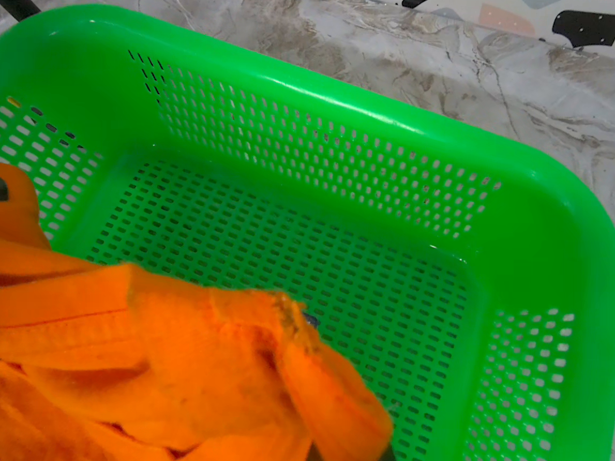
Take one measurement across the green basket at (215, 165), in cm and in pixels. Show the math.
Real span ≈ 36.8 cm
Edge pixels: (44, 12), (609, 444)
Span in pixels = √((609 − 44)² + (444 − 12)²) = 711 px
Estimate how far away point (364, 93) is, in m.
0.203
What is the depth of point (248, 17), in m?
0.340
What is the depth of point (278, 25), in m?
0.337
